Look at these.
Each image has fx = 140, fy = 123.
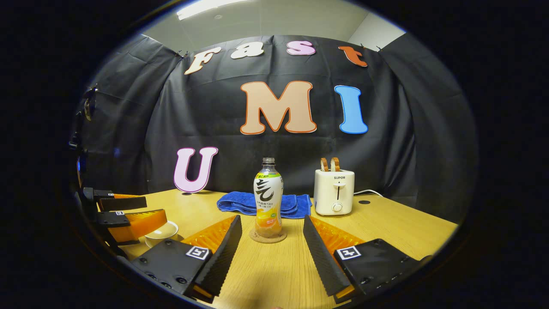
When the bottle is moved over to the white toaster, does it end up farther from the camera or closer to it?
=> Farther.
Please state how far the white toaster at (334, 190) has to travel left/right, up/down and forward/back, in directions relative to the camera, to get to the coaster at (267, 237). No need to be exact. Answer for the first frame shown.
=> Left 204 mm, down 101 mm and back 110 mm.
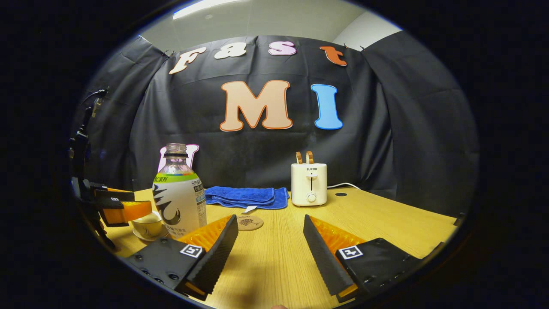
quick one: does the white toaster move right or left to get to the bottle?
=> Left.
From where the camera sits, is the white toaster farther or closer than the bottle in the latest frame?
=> Farther.
